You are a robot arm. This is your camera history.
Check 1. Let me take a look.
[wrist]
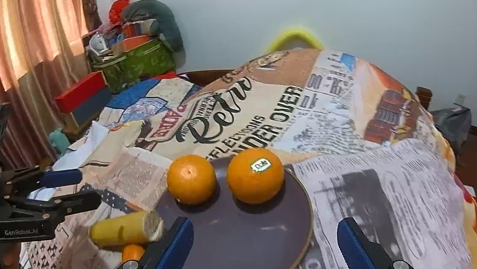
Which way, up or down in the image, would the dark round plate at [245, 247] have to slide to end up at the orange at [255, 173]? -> up
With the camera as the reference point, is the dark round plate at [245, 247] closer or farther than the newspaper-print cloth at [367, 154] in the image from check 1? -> closer
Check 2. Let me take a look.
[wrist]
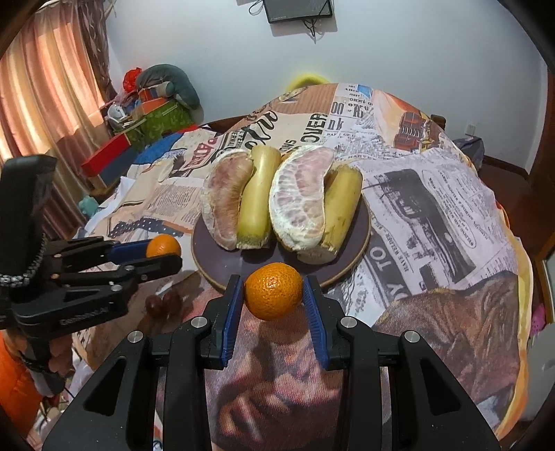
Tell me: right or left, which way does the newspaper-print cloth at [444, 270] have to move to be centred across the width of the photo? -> left
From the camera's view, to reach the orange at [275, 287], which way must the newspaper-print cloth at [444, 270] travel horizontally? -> left
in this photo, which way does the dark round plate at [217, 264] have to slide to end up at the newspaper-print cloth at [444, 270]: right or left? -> right
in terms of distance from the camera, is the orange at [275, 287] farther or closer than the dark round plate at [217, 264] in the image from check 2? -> closer
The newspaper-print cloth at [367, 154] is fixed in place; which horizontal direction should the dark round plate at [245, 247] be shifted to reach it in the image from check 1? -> right
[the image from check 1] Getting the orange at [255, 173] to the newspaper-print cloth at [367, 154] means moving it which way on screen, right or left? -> right
